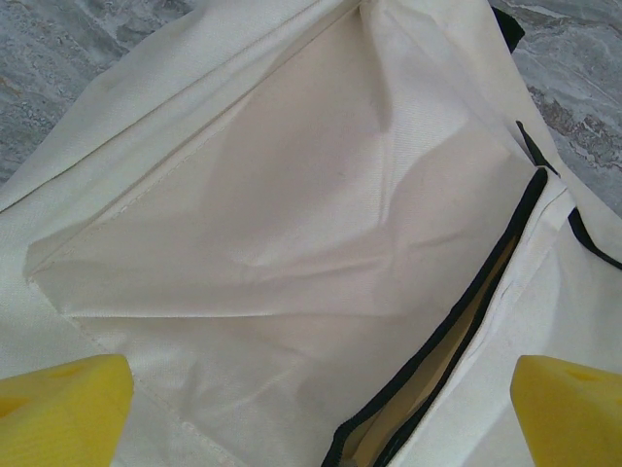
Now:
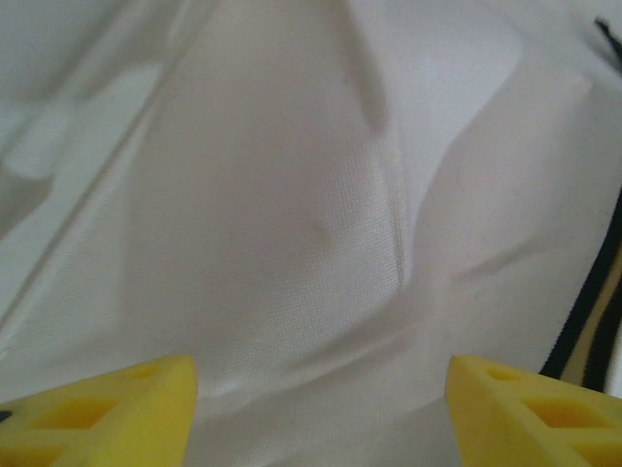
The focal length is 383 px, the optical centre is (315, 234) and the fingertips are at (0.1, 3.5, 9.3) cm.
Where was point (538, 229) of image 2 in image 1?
[467, 230]
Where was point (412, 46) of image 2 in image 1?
[409, 97]
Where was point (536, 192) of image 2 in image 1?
[468, 206]
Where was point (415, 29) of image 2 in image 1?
[413, 88]
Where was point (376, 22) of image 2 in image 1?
[392, 78]
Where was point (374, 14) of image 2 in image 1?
[392, 73]
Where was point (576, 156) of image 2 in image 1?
[495, 191]
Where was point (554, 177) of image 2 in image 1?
[480, 200]
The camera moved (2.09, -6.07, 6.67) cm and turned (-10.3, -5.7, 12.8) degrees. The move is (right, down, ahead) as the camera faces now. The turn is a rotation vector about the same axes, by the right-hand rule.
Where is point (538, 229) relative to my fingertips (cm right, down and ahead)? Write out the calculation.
In image 1: (467, 230)
Lens distortion: small
With the camera's turn undone = (467, 230) rotated by (10.3, 5.7, -12.8) degrees = (505, 118)
Parallax in y = 118 - 229 = -111 px
Pixels from centre = 118 - 234 = -116 px
Depth = (focal length × move down - pixels from centre × move ahead) / parallax = (383 × (-6.07) - (-116) × 6.67) / (-111) = (-2324.81 - (-773.72)) / (-111) = -1551.09 / (-111) = 14.0 cm
Right of the camera = (x - centre x) × depth / focal length = (538 - 315) × 14.0 / 383 = 8.2 cm
Down from the camera = (y - centre y) × depth / focal length = (229 - 234) × 14.0 / 383 = -0.2 cm
Offset = (right, down, depth) - fingertips = (8.2, -0.2, 14.0) - (0.1, 3.5, 9.3) = (8.1, -3.7, 4.7) cm
Between the fingers? no
